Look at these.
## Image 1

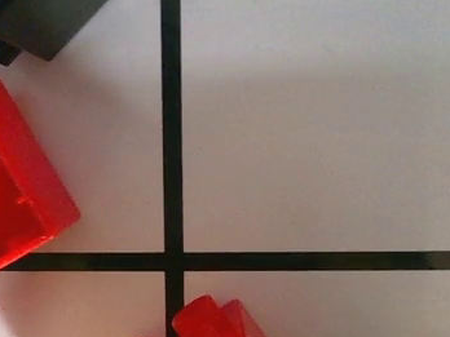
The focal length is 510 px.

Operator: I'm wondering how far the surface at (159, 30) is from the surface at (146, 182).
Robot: Roughly 1.2in
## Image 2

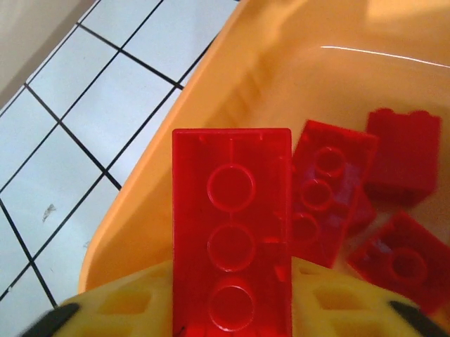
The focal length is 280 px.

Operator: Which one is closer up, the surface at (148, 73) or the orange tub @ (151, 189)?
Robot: The orange tub @ (151, 189)
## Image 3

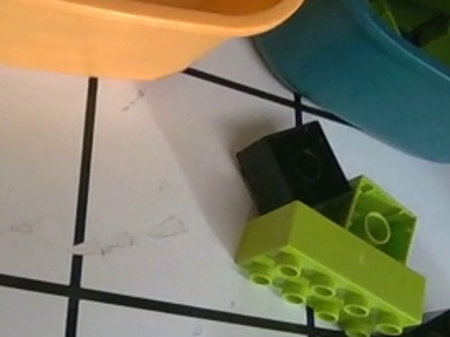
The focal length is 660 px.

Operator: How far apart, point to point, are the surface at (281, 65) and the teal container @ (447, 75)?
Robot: Roughly 2.6in
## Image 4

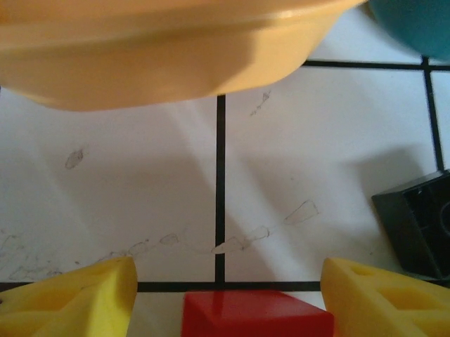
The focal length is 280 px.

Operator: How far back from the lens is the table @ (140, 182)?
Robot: Roughly 4.6in
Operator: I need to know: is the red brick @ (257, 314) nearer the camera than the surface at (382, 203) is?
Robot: Yes
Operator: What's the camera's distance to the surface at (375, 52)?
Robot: Roughly 5.3in
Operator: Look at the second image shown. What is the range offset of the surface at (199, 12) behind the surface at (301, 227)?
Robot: Roughly 6.1in
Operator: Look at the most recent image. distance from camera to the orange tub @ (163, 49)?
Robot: Roughly 2.8in
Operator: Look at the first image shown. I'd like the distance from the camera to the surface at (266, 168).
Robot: Roughly 4.0in
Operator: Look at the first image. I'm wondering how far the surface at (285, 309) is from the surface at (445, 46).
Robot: Roughly 2.3in
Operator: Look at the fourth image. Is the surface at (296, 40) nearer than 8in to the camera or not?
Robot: Yes
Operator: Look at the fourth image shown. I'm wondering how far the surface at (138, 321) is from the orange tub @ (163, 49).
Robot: Roughly 3.9in
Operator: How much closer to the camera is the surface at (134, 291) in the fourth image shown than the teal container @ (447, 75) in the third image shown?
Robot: 6.5in
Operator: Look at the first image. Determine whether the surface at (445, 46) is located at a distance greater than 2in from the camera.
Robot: Yes
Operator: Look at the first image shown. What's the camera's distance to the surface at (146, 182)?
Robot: Roughly 4.0in
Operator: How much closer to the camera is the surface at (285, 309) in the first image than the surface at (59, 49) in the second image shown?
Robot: 9.2in
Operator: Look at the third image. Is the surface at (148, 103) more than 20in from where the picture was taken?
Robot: No
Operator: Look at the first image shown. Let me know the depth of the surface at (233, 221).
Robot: Roughly 4.0in
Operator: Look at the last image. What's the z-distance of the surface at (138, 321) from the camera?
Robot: Roughly 4.2in
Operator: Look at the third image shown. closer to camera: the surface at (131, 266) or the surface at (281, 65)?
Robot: The surface at (131, 266)
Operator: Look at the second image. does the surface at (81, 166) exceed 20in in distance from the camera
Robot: No
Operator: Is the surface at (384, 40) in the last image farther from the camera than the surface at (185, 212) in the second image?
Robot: Yes
